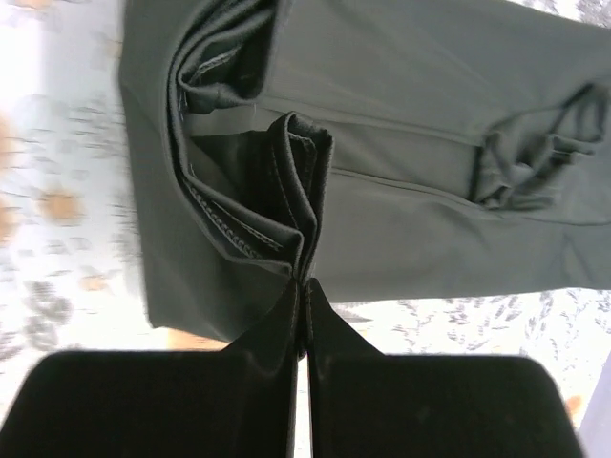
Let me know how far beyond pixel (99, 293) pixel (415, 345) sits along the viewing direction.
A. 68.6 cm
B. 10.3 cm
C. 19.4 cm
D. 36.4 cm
B
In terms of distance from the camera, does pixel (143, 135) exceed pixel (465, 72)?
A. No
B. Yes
A
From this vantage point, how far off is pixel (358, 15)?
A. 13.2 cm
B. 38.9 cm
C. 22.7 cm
C
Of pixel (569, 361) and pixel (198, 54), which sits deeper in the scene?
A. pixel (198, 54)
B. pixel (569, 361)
B
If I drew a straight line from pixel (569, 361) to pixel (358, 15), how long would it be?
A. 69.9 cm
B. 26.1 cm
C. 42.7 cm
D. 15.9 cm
C
